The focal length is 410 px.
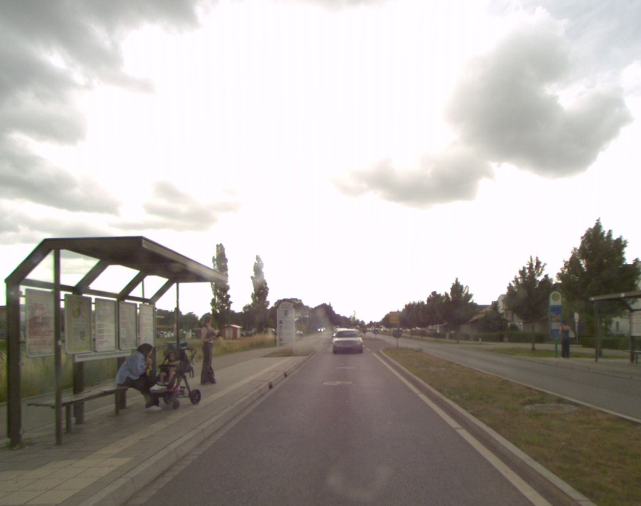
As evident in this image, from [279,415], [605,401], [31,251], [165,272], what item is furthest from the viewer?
[605,401]

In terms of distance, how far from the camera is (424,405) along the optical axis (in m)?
7.77

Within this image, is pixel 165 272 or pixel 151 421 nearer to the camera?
pixel 165 272

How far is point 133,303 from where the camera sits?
8.41 m

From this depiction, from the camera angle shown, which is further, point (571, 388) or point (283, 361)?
point (283, 361)

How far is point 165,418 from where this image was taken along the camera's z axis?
705cm

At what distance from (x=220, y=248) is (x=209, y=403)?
71735mm

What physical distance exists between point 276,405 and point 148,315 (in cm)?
324

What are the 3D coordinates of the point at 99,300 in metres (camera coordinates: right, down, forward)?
(-3.73, 0.85, 7.22)

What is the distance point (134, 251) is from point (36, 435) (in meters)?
3.69

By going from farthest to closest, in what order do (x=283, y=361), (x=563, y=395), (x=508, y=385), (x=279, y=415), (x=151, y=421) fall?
1. (x=283, y=361)
2. (x=508, y=385)
3. (x=563, y=395)
4. (x=279, y=415)
5. (x=151, y=421)

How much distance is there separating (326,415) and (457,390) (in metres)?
3.63

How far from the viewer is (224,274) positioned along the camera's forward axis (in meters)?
77.1

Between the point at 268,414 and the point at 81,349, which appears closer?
the point at 81,349

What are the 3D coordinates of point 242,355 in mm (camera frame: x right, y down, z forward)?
(-4569, 6110, 24112)

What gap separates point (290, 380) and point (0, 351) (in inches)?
338

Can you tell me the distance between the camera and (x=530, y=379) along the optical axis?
459 inches

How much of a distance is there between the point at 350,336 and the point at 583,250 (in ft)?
46.5

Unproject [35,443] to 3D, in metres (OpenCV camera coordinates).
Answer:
(-4.05, 2.71, 5.74)

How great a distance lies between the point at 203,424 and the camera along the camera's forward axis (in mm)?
6388

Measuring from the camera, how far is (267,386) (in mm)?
10425

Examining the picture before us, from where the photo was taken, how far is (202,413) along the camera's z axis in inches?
290

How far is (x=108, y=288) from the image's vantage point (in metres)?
7.06
